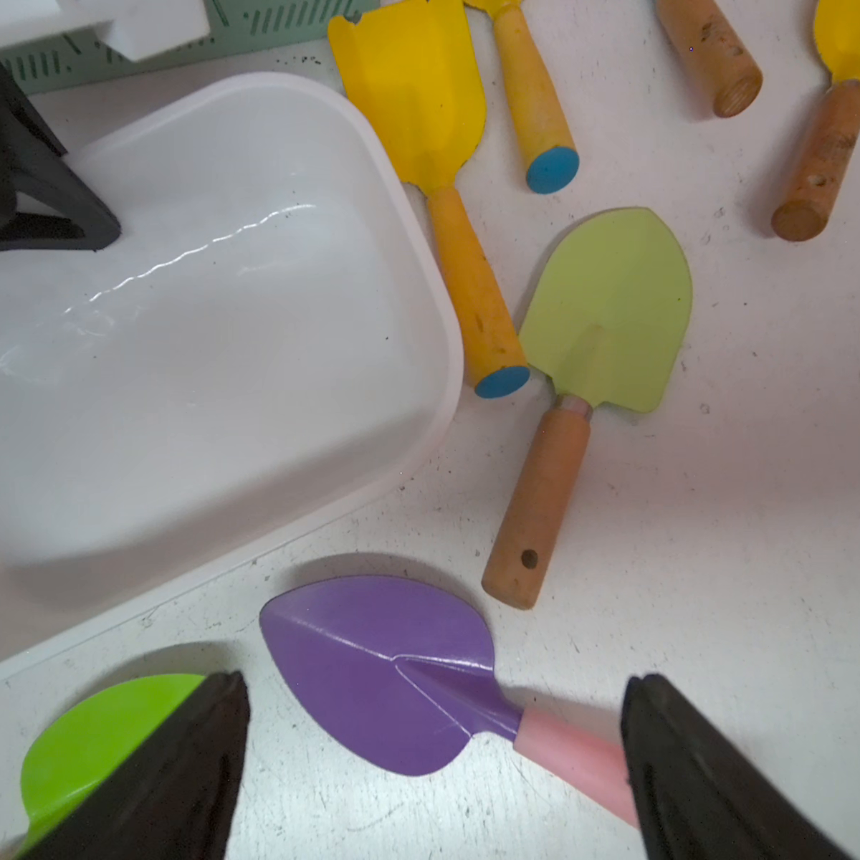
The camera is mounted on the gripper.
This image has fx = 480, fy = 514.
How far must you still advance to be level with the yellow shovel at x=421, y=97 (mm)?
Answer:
241 millimetres along the approach axis.
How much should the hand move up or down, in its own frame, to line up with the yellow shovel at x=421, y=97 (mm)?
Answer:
The up/down move of the end effector in its own frame that lines it up with the yellow shovel at x=421, y=97 is 121 millimetres up.
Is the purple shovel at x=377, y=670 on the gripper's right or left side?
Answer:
Left, as far as I can tell.
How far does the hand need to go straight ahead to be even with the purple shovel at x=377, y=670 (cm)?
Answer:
8.2 centimetres along the approach axis.
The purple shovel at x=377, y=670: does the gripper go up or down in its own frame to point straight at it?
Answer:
In the gripper's frame, the vertical direction toward the purple shovel at x=377, y=670 is down.
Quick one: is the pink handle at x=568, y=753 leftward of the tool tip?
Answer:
No
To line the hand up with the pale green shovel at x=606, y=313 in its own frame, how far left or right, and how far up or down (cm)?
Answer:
Aligning the claw with the pale green shovel at x=606, y=313 in the gripper frame takes 7.8 centimetres to the right and 2.9 centimetres up.
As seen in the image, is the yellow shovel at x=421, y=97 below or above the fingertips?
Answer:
In the image, the yellow shovel at x=421, y=97 is above the fingertips.
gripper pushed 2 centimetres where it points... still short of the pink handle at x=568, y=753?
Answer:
Yes
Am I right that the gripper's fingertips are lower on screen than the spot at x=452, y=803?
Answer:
No.
